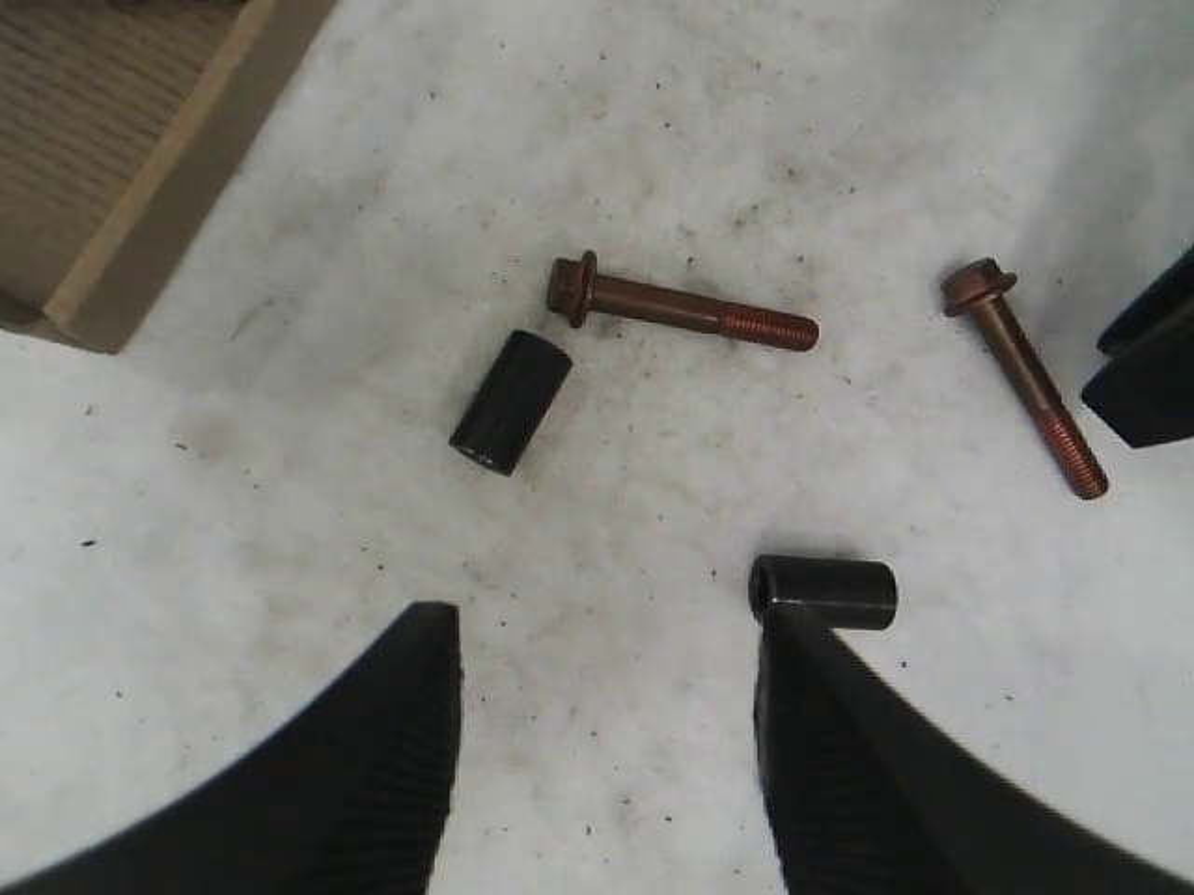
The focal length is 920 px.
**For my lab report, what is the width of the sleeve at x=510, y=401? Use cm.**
Probably around 1.7 cm.

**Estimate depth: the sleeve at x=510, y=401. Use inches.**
About 8.8 in.

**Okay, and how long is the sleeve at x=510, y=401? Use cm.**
About 3.5 cm.

